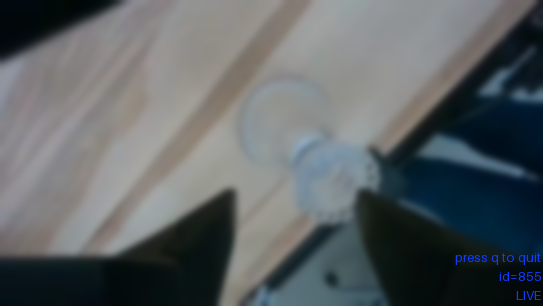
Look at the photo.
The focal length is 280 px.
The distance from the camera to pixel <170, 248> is 61 millimeters.
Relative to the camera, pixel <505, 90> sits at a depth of 203 millimeters.
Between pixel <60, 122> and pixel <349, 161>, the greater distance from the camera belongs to pixel <60, 122>.
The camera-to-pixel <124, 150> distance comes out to 185 millimeters.
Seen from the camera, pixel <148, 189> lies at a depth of 201 millimeters.
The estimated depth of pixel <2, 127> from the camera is 164 millimeters.
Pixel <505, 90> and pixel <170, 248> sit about 252 millimeters from each other.
